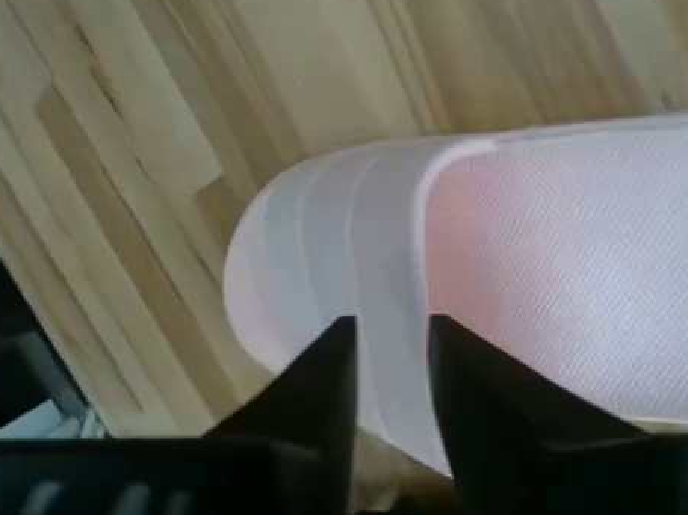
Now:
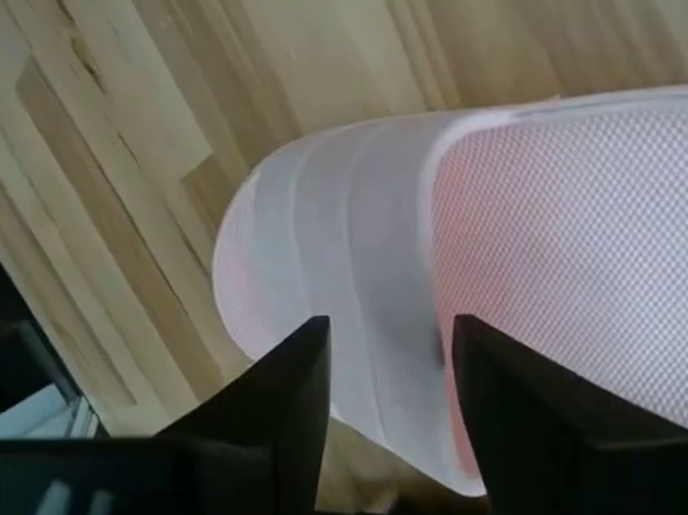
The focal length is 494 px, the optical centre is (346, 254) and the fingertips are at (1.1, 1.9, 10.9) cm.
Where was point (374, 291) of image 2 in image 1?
[376, 298]
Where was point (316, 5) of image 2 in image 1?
[320, 38]
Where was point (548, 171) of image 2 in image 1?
[527, 190]
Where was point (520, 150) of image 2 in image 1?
[502, 173]
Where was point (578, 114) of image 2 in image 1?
[552, 139]
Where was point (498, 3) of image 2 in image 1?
[481, 40]
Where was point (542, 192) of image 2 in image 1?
[523, 208]
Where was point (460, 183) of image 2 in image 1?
[450, 203]
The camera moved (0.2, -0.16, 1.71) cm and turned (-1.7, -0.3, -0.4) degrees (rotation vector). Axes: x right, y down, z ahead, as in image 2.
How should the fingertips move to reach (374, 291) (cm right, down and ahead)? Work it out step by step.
Match in image 1: (376, 298)
Lens distortion: small, but the parallax is too slight for a reliable depth
Estimated depth ≈ 14.1 cm
Right of the camera = (x - centre x) * depth / focal length = (374 - 346) * 14.1 / 494 = 0.8 cm
Down from the camera = (y - centre y) * depth / focal length = (291 - 254) * 14.1 / 494 = 1.1 cm
Offset = (right, down, depth) - fingertips = (0.8, 1.1, 14.1) - (1.1, 1.9, 10.9) = (-0.3, -0.8, 3.2) cm
Between the fingers? no
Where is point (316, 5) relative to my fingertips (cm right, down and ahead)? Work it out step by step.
Match in image 1: (320, 38)
Lens distortion: small, but the parallax is too slight for a reliable depth
Estimated depth ≈ 16.9 cm
Right of the camera = (x - centre x) * depth / focal length = (316 - 346) * 16.9 / 494 = -1.0 cm
Down from the camera = (y - centre y) * depth / focal length = (5 - 254) * 16.9 / 494 = -8.5 cm
Offset = (right, down, depth) - fingertips = (-1.0, -8.5, 16.9) - (1.1, 1.9, 10.9) = (-2.1, -10.4, 6.0) cm
Between the fingers? no
